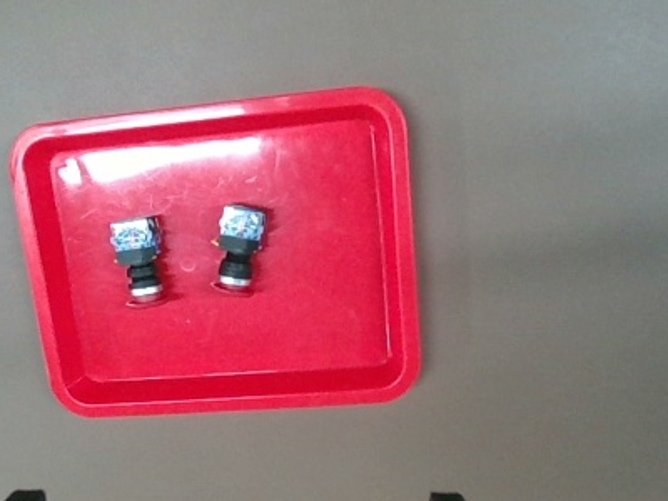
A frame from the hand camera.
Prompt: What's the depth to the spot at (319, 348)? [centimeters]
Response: The spot at (319, 348) sits about 58.4 cm away.

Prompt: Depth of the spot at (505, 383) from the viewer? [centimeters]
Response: It's roughly 58.8 cm from the lens.

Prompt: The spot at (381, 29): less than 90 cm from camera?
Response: Yes.

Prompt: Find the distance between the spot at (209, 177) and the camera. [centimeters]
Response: 55.9 cm, roughly.

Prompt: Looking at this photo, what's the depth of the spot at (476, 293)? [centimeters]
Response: Its depth is about 57.4 cm.

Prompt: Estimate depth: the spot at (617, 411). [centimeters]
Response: Maybe 59.1 cm.

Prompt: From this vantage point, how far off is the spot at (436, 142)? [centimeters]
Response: Roughly 55.3 cm from the viewpoint.

